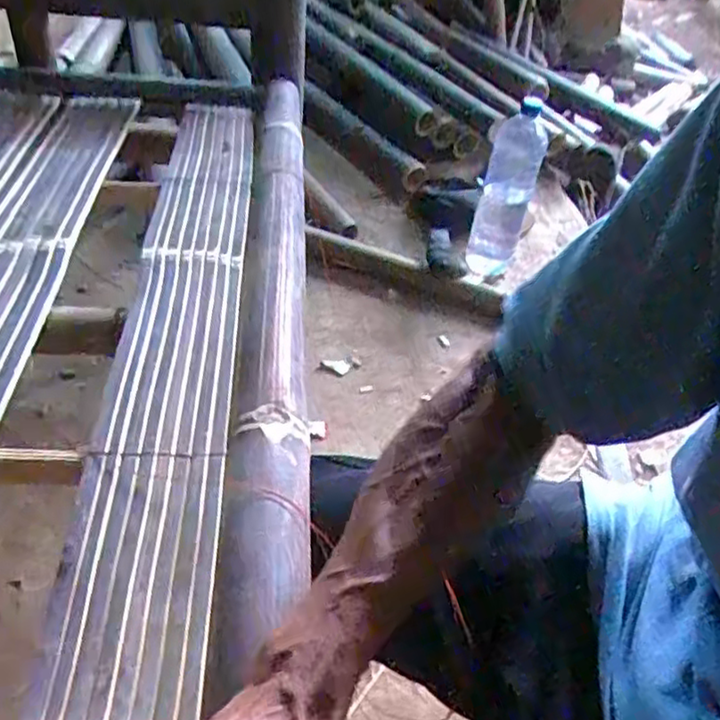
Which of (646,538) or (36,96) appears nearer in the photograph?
(646,538)

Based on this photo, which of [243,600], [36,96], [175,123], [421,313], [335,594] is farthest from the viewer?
[421,313]

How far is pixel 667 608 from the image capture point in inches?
18.38

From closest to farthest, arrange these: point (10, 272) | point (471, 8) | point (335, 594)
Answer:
point (335, 594) → point (10, 272) → point (471, 8)

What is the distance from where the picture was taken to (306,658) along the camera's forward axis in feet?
1.070

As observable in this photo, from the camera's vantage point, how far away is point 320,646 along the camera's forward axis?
331mm

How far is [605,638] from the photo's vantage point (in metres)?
0.471

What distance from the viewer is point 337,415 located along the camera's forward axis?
1.016 metres

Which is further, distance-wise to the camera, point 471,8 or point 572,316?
point 471,8

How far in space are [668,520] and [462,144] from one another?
1.218 m

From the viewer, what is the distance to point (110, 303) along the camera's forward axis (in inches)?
48.89

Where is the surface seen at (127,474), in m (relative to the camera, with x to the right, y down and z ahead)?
(-0.157, 0.077, 0.471)

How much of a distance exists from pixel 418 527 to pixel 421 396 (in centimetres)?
70.9

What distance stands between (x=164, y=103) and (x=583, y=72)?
176.1cm

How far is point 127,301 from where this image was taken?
128.1 centimetres

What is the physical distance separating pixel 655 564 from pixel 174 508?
0.335 m

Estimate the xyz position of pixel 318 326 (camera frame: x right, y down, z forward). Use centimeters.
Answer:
(-6.6, -5.3, 110.9)

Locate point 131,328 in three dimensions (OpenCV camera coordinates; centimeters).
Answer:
(-19.4, -2.7, 59.2)

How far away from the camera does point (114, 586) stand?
1.341 ft

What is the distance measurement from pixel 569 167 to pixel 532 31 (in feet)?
2.748

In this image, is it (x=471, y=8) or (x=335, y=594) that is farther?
(x=471, y=8)

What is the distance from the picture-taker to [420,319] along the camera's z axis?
117.9cm

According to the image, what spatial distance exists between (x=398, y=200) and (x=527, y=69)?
3.503 ft
